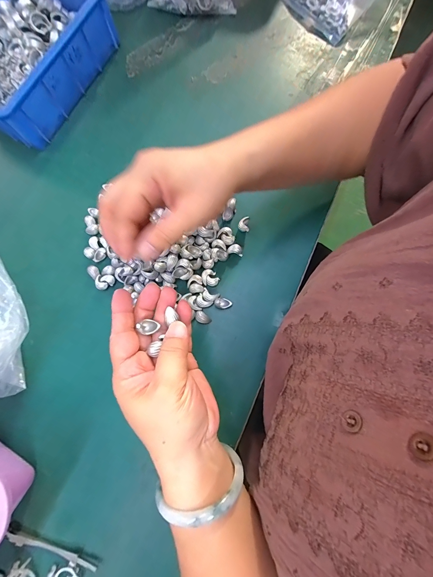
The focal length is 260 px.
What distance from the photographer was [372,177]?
263 millimetres

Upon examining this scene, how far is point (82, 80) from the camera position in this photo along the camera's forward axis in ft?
1.260

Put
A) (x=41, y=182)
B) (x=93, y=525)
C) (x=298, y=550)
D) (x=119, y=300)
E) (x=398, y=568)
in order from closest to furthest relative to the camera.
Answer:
(x=398, y=568)
(x=298, y=550)
(x=119, y=300)
(x=93, y=525)
(x=41, y=182)

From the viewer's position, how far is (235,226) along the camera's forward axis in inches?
13.24

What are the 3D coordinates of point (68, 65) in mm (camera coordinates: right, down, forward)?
(-200, -301, 357)

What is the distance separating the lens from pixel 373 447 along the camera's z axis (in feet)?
0.485

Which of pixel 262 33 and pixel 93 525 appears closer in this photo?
pixel 93 525

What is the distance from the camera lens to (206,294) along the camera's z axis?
1.032ft

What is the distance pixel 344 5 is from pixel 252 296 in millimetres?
444

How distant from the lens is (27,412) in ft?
0.998

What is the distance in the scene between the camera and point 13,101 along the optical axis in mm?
317

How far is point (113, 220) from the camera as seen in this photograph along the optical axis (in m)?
0.198

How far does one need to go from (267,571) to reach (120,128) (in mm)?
504

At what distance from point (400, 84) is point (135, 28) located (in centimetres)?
42.6

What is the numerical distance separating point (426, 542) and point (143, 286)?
0.296m

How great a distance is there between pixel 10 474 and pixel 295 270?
354 mm

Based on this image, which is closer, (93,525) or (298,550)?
(298,550)

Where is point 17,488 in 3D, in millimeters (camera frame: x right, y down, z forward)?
(-175, 177, 232)

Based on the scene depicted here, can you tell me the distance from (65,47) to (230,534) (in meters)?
0.553

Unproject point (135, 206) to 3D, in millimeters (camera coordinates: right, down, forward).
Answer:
(-59, -59, 191)

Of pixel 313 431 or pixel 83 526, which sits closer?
pixel 313 431

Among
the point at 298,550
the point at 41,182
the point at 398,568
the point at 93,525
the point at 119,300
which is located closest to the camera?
the point at 398,568

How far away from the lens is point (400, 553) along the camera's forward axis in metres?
0.121
